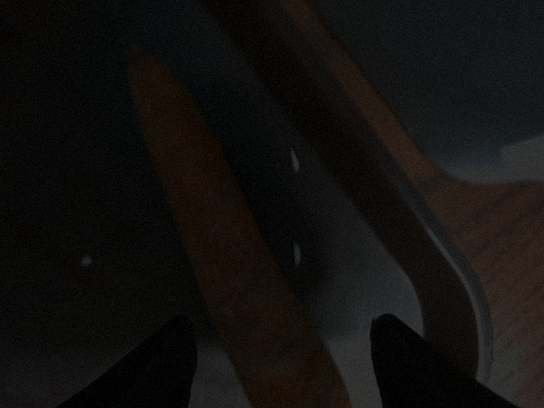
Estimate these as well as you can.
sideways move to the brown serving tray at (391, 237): right 37 millimeters
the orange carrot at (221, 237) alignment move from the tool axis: left 14 millimeters / up 22 millimeters
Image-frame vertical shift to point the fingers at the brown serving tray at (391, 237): up
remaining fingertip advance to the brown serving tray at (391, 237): 31 millimeters
